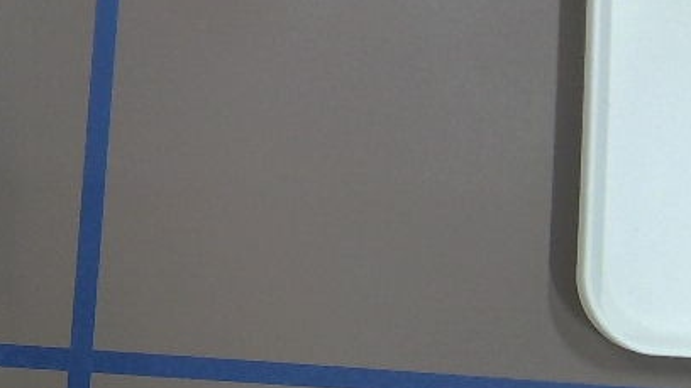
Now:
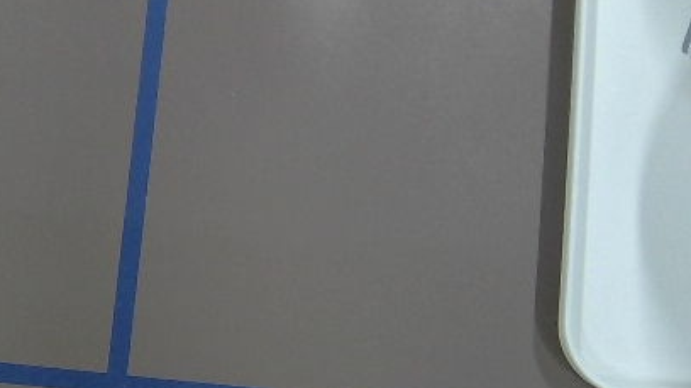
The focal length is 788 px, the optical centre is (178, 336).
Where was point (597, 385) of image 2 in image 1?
[622, 344]
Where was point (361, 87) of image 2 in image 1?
[349, 14]
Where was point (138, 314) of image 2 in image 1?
[102, 280]
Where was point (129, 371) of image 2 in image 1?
[95, 346]
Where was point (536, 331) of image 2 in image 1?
[551, 285]
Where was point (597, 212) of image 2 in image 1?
[618, 149]
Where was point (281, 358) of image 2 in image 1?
[266, 325]
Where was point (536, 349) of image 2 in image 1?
[552, 306]
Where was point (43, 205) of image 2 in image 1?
out of view
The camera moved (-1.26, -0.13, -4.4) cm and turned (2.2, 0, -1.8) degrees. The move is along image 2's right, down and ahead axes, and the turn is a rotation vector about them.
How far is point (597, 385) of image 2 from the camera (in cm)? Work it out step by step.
Match in image 1: (622, 344)
Lens distortion: small
With the camera's turn undone = (622, 344) rotated by (-2.2, 0, 1.8) degrees = (622, 388)
Shift in x = 622 - 597 = 25 px
Pixels from centre = 622 - 178 = 444 px
Depth = (focal length * move right - pixels from centre * move ahead) / shift = (788 * (-1.26) - 444 * (-4.4)) / 25 = (-992.88 - (-1953.6)) / 25 = 960.72 / 25 = 38.4 cm
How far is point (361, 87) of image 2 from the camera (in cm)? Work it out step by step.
Match in image 1: (349, 14)
Lens distortion: small
With the camera's turn undone = (349, 14) rotated by (-2.2, 0, 1.8) degrees = (356, 54)
Shift in y = 54 - 87 = -33 px
Pixels from centre = 54 - 336 = -282 px
Depth = (focal length * move down - pixels from centre * move ahead) / shift = (788 * (-0.13) - (-282) * (-4.4)) / (-33) = (-102.44 - 1240.8) / (-33) = -1343.24 / (-33) = 40.7 cm
